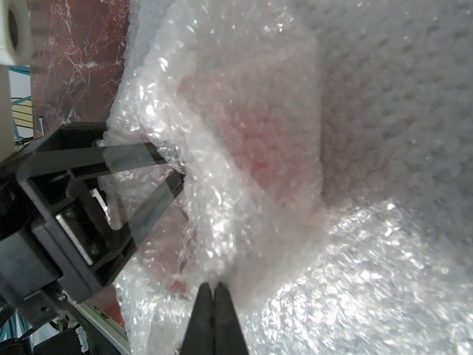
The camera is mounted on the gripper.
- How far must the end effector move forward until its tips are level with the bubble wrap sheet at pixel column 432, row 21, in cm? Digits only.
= 6.7
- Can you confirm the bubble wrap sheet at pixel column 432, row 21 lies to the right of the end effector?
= Yes.
